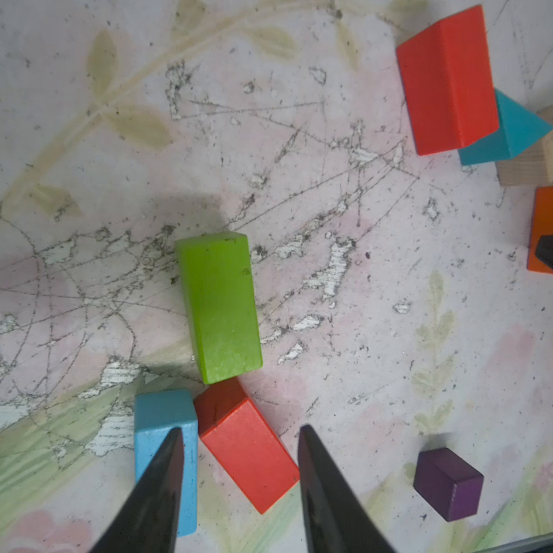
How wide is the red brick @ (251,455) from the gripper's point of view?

Around 2.9cm across.

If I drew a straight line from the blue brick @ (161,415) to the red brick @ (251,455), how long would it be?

It's about 4.9cm.

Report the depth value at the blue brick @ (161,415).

It's roughly 14.6cm from the lens.

